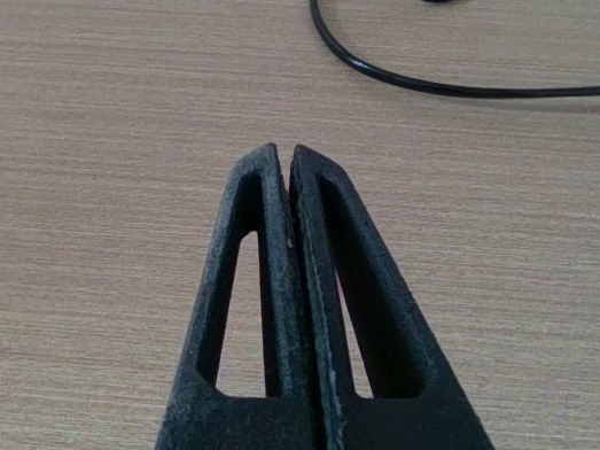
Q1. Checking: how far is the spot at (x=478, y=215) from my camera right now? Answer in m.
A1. about 0.254 m

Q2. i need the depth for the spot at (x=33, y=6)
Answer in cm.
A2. about 30.9 cm

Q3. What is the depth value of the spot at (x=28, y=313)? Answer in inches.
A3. about 8.3 in

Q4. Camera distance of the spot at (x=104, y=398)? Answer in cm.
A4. about 19.8 cm

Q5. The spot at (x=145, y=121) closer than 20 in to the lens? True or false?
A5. true

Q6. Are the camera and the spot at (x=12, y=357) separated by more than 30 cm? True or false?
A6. false

